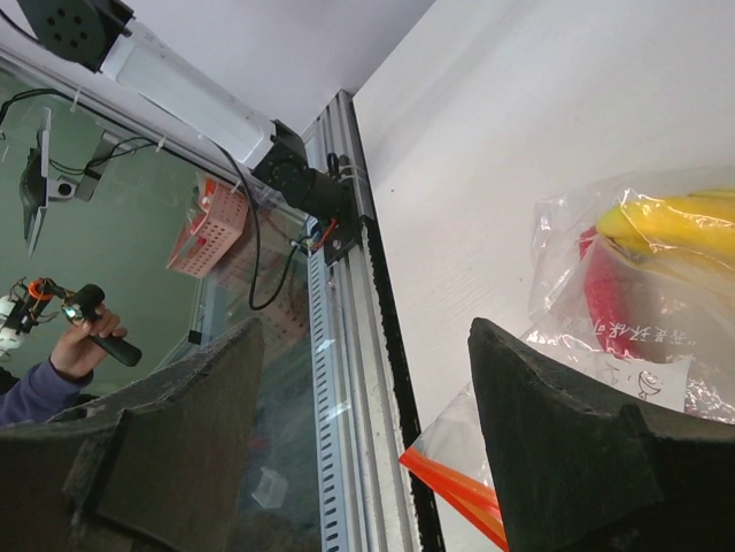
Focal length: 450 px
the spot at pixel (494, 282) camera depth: 40.8 cm.
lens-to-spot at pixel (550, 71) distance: 45.4 cm.
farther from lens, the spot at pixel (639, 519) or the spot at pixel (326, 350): The spot at pixel (326, 350).
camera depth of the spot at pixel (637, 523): 6.1 cm.
